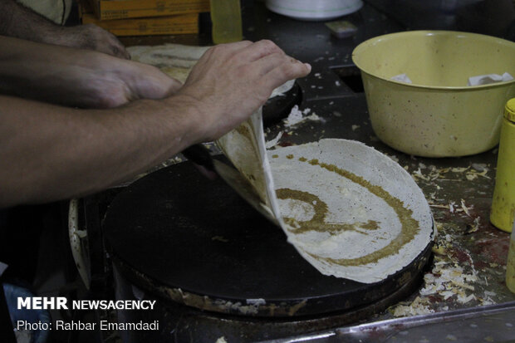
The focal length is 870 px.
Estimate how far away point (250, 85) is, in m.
0.972
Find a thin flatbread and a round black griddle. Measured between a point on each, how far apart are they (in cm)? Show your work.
Thin flatbread: pixel (350, 209), depth ≈ 109.2 cm
Round black griddle: pixel (223, 252), depth ≈ 100.9 cm
Offset in the image plane ≈ 16.2 cm
Depth offset = 109.2 − 100.9 = 8.3 cm
Straight-line distance = √(offset in the image plane² + depth offset²) = √(16.2² + 8.3²) = 18.2 cm
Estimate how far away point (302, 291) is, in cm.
94.6
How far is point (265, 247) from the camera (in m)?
1.018
